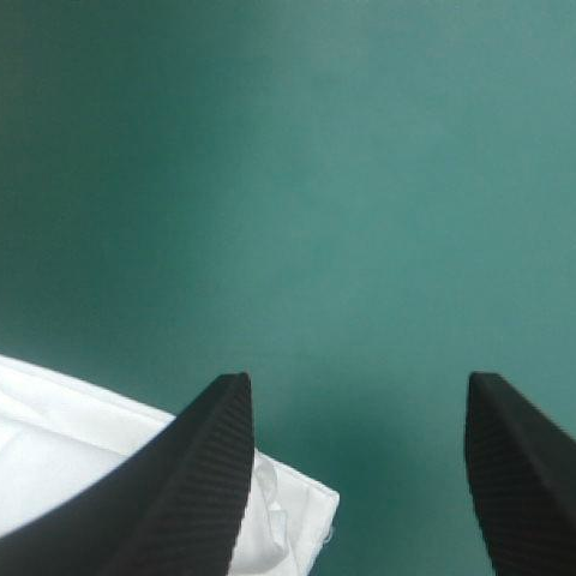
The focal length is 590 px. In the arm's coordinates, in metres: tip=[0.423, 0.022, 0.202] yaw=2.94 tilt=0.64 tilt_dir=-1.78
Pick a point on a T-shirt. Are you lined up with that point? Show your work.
T-shirt: at (49, 445)
Spot straight below the gripper: (346, 424)
Offset right in the image ≈ -0.113 m
Offset up in the image ≈ -0.010 m
Image right, in the arm's axes = (cos(yaw), sin(yaw)) = (cos(2.94), sin(2.94)) = (-0.980, 0.200)
Image up, in the arm's axes = (-sin(yaw), cos(yaw)) = (-0.200, -0.980)
Move = offset right × image right + offset up × image up = -0.113 × (-0.980, 0.200) + (-0.010) × (-0.200, -0.980) = (0.113, -0.013) m
New position = tip + move = (0.423, 0.022) + (0.113, -0.013) = (0.536, 0.009) m
Distance to move = √(0.113² + (-0.013)²) = 0.114 m
Lined up (within 0.02 m)? 0.114 ≥ 0.02, so no
